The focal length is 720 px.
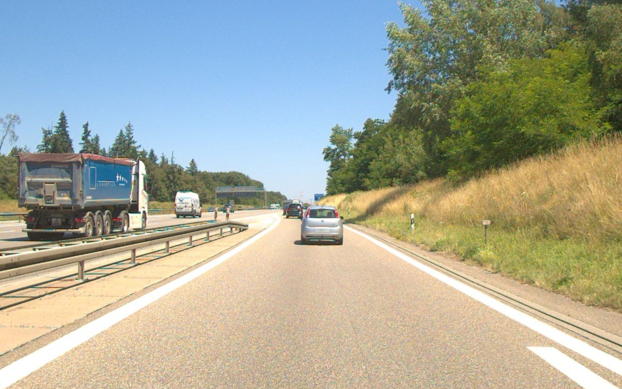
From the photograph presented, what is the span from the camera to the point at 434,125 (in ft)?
204

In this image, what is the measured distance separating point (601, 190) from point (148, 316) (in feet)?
37.9

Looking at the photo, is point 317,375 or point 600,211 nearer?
point 317,375

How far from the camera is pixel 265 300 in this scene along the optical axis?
11418 mm

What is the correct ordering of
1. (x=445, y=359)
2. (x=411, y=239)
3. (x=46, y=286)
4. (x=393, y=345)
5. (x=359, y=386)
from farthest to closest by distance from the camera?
(x=411, y=239), (x=46, y=286), (x=393, y=345), (x=445, y=359), (x=359, y=386)

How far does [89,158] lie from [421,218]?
18.2 m

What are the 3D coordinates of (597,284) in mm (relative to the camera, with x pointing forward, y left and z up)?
(11764, -4677, -1408)

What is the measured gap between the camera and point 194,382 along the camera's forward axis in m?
6.18

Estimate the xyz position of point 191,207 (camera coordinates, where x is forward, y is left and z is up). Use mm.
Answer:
(77743, 12809, -1308)

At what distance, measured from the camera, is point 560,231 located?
17.8 m

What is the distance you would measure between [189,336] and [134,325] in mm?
977

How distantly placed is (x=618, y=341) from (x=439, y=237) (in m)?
18.3

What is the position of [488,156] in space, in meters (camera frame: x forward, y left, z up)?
(40.10, -9.85, 2.00)

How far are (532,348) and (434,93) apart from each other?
5478 cm

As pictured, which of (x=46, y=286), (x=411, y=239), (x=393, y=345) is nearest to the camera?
(x=393, y=345)

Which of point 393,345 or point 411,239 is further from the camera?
point 411,239

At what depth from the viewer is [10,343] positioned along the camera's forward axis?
25.5 ft

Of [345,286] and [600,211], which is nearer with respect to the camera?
[345,286]

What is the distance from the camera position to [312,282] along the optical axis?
14.3 metres

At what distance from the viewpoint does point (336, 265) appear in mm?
18260

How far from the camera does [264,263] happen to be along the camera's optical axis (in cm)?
1865

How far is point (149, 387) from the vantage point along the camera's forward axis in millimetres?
5980

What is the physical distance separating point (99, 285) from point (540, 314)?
306 inches
